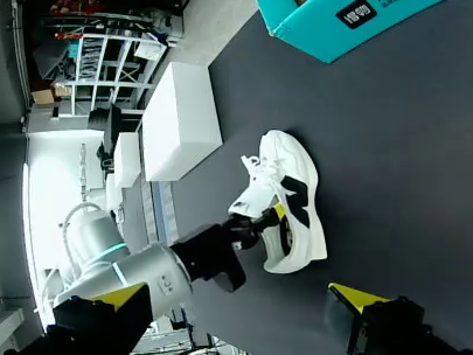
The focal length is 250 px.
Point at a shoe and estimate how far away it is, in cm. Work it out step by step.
Pixel: (283, 171)
Edges: (266, 134), (283, 272)
Apparent span = √((283 − 266)² + (272 − 134)²) = 139 px
Actual span ≈ 27.4 cm
Depth = focal length × actual span / apparent span = 250 × 27.4 / 139 = 49.3 cm
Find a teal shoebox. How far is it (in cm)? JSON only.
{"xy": [340, 28], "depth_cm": 30.3}
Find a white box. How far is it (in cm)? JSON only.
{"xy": [181, 133], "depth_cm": 64.7}
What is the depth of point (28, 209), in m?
3.340
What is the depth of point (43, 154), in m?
3.629
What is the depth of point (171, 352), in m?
1.966
